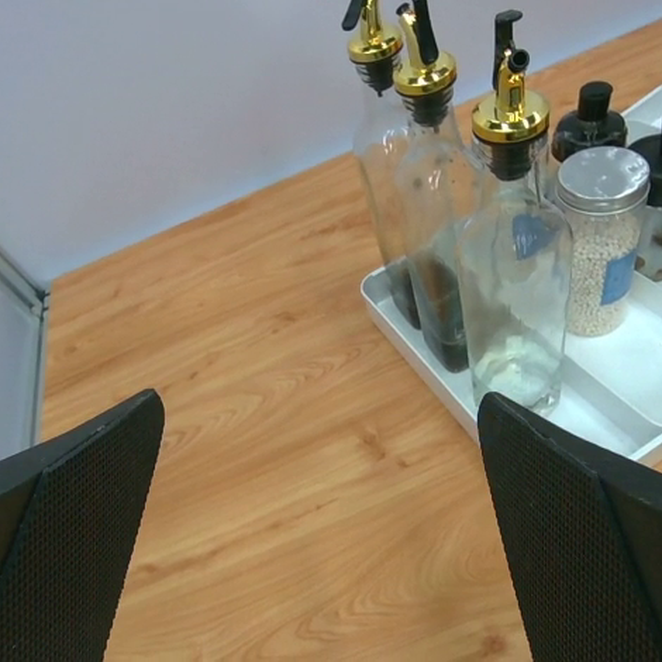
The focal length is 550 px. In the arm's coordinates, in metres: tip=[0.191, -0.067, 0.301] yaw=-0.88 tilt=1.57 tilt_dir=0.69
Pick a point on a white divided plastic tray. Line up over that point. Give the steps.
White divided plastic tray: pixel (645, 386)
Going straight down, the gripper lands at: (445, 632)
Gap right in the picture ≈ 0.177 m
Gap up in the picture ≈ 0.160 m
Picture right, in the arm's axes = (cos(yaw), sin(yaw)) = (cos(-0.88), sin(-0.88)) = (0.637, -0.771)
Picture up, in the arm's axes = (-sin(yaw), cos(yaw)) = (0.771, 0.637)
Move = gap right * picture right + gap up * picture up = 0.177 * (0.637, -0.771) + 0.160 * (0.771, 0.637) = (0.236, -0.035) m
Target = tip + move = (0.191, -0.067) + (0.236, -0.035) = (0.427, -0.102) m
Length of the move = sqrt(0.236^2 + (-0.035)^2) = 0.239 m
Lined up before the move (within 0.02 m)? 0.239 >= 0.02, so no
